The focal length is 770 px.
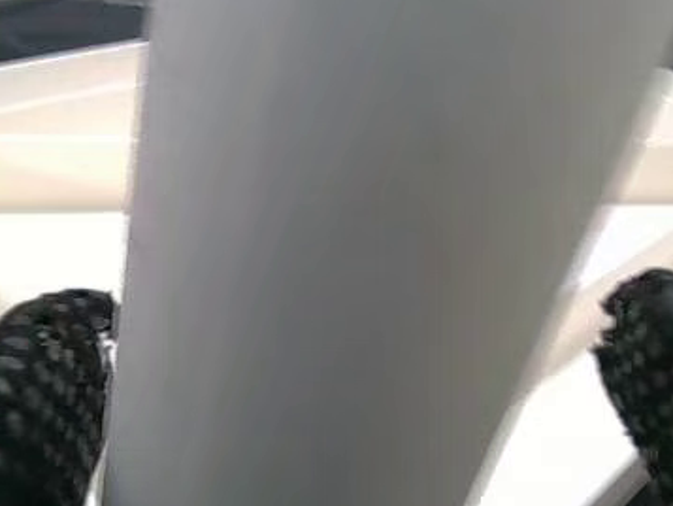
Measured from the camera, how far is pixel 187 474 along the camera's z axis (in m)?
0.06

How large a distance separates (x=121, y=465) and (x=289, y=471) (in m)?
0.02

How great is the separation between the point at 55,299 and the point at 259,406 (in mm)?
41

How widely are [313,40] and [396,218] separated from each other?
14 mm

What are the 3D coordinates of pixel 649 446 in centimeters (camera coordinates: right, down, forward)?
(3.5, 2.2, 8.7)

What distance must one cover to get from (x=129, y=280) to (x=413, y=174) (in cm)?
2.6

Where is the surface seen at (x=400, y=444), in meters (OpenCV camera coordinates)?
(0.005, 0.016, 0.064)

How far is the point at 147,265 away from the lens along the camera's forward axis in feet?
0.20

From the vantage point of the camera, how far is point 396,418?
62 millimetres

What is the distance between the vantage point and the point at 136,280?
64 millimetres

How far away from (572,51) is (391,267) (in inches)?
0.80

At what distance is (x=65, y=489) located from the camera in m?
0.07

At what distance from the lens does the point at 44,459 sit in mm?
70

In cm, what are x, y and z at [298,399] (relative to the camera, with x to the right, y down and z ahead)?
(-0.3, 1.2, 6.0)

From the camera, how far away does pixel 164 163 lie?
6.0 cm

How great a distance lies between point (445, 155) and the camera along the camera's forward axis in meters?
0.06

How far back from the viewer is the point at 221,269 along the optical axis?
0.06m
